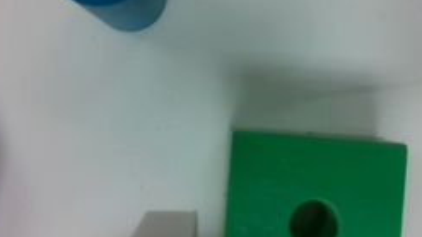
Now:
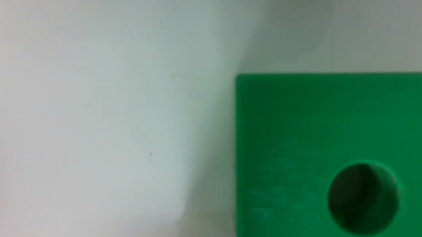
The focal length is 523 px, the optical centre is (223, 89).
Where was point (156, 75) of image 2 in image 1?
[148, 129]
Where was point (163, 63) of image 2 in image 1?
[154, 120]
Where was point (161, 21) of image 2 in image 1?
[152, 88]
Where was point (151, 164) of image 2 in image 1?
[144, 198]
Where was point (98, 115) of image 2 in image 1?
[104, 160]
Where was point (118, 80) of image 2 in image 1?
[120, 134]
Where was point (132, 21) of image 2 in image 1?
[130, 88]
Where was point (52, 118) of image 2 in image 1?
[69, 163]
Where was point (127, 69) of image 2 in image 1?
[126, 124]
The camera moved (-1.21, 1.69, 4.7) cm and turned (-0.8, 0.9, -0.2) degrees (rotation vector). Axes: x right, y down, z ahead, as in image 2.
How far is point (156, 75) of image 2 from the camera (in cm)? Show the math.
In image 1: (148, 129)
Lens distortion: small
With the camera's turn undone = (148, 129) rotated by (0.8, -0.9, 0.2) degrees = (140, 121)
Shift in y = 121 - 75 = 46 px
Pixels from centre = 121 - 89 = 32 px
Depth = (focal length * move down - pixels from centre * move ahead) / shift = (523 * 1.69 - 32 * 4.7) / 46 = (883.87 - 150.4) / 46 = 733.47 / 46 = 15.9 cm
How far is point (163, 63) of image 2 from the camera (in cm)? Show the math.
In image 1: (154, 120)
Lens distortion: small
With the camera's turn undone = (154, 120) rotated by (0.8, -0.9, 0.2) degrees = (146, 112)
Shift in y = 112 - 63 = 49 px
Pixels from centre = 112 - 89 = 23 px
Depth = (focal length * move down - pixels from centre * move ahead) / shift = (523 * 1.69 - 23 * 4.7) / 49 = (883.87 - 108.1) / 49 = 775.77 / 49 = 15.8 cm
